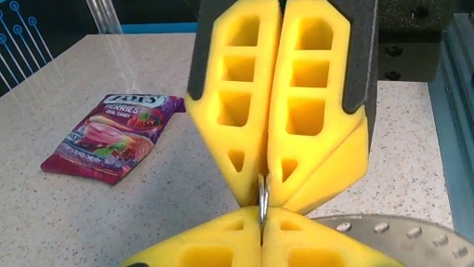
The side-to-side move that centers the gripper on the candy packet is 7.2 inches left.
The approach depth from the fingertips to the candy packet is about 12.5 inches.
